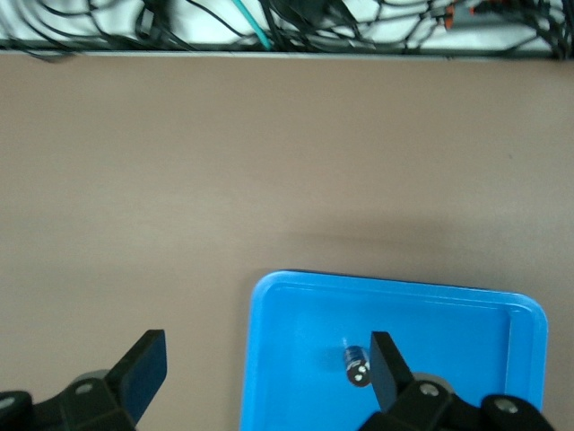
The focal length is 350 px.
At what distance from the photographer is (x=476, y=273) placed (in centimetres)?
41.6

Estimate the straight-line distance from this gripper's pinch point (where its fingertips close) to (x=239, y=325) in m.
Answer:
0.283

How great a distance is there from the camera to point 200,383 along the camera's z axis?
43.5 cm

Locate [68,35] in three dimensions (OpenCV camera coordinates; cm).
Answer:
(-29.0, -24.1, 45.2)

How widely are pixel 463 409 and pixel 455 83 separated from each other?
0.416 meters

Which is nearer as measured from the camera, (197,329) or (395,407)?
(395,407)

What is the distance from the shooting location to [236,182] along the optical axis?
0.436m

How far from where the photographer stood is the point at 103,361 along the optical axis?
443mm

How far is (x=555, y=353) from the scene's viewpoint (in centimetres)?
41.1

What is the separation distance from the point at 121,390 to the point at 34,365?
45.6 cm

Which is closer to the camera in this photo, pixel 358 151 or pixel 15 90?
pixel 358 151

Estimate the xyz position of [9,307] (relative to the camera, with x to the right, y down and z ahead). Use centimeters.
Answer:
(-36.8, 11.6, 45.2)

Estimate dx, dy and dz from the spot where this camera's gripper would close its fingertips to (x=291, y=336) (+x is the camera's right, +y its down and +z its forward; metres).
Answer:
(0.013, 0.082, 0.263)

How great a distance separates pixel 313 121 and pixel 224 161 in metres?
0.121

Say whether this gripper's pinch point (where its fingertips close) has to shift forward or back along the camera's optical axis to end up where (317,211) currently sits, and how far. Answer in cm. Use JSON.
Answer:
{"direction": "forward", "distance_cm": 26.5}

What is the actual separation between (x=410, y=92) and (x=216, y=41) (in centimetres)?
25.3

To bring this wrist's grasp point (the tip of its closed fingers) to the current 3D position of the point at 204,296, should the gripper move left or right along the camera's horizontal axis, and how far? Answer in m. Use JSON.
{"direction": "left", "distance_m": 0.098}

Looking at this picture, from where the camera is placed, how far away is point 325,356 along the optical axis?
1.395ft

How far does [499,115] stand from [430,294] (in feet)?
0.760

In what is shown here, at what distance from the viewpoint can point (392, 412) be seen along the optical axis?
9.0 cm

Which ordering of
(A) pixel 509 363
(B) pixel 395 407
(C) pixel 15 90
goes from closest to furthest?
(B) pixel 395 407, (A) pixel 509 363, (C) pixel 15 90

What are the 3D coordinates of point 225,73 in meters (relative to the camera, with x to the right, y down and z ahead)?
(-0.082, -0.185, 0.439)

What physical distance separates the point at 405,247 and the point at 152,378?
13.66 inches

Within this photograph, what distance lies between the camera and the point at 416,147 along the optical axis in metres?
0.423

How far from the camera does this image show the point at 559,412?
0.410m

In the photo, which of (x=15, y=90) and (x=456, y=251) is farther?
(x=15, y=90)

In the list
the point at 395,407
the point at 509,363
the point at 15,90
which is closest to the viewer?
the point at 395,407
